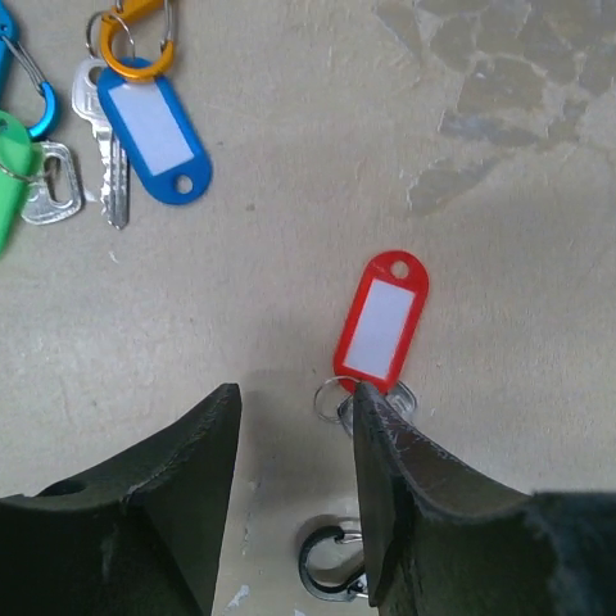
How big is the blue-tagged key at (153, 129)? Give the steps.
Real size ≈ 4.1 cm
Edge pixels: (129, 82), (191, 201)
Size in the image = √((191 - 129)² + (201 - 82)²) = 134 px
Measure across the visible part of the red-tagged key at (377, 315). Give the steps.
Real size ≈ 2.2 cm
Edge pixels: (352, 307), (415, 329)
Size in the image = √((415 - 352)² + (329 - 307)²) = 67 px
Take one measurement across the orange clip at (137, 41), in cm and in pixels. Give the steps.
Real size ≈ 2.2 cm
Edge pixels: (100, 41), (173, 41)
Size in the image = 173 - 100 = 73 px
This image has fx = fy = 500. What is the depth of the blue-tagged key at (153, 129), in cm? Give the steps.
Distance from the camera = focal length · real size / size in the image = 500 · 4.1 / 134 = 15.3 cm
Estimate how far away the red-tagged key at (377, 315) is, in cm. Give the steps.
Distance from the camera = focal length · real size / size in the image = 500 · 2.2 / 67 = 16.4 cm
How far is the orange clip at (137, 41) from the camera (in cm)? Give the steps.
Distance from the camera = focal length · real size / size in the image = 500 · 2.2 / 73 = 15.1 cm
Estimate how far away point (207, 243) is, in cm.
16.1
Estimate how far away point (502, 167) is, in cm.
16.8
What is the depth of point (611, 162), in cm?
17.0
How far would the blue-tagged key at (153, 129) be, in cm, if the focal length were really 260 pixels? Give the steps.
Distance from the camera = focal length · real size / size in the image = 260 · 4.1 / 134 = 8.0 cm
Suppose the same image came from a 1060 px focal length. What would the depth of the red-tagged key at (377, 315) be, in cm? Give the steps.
Distance from the camera = focal length · real size / size in the image = 1060 · 2.2 / 67 = 34.8 cm
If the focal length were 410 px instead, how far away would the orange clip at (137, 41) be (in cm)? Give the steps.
Distance from the camera = focal length · real size / size in the image = 410 · 2.2 / 73 = 12.4 cm
